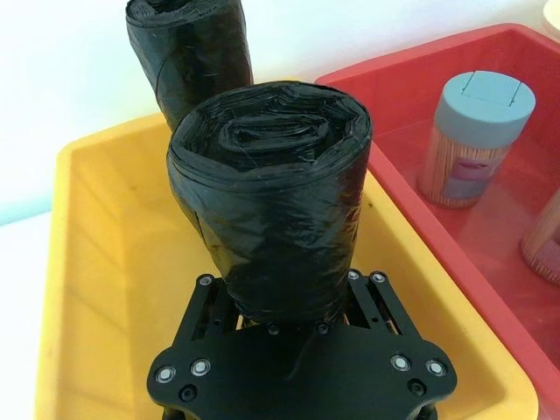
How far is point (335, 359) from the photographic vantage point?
0.329 ft

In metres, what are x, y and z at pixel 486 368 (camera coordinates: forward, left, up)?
(0.129, -0.078, -0.060)

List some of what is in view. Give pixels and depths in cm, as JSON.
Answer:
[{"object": "garbage bag", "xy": [272, 193], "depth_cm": 7.7}, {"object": "slimmer black roll", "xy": [188, 52], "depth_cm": 13.2}]

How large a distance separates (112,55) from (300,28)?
13.5 centimetres

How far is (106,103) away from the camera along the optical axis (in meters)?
0.258

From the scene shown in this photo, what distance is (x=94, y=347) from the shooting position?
17.8cm

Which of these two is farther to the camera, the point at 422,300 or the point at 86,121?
the point at 86,121

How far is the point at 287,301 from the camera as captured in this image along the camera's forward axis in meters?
0.108

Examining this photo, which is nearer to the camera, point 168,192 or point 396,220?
point 396,220

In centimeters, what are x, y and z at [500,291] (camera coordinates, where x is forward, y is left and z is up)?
(21.5, -14.0, -5.1)

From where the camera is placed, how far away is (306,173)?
76mm

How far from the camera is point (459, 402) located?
0.139 metres

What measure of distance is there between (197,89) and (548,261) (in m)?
0.221

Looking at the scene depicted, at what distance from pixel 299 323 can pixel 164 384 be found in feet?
0.147

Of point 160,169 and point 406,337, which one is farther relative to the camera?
point 160,169

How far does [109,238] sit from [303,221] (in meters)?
0.209

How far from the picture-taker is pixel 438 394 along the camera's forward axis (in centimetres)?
9.1

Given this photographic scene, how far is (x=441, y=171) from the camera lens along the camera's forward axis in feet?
0.779
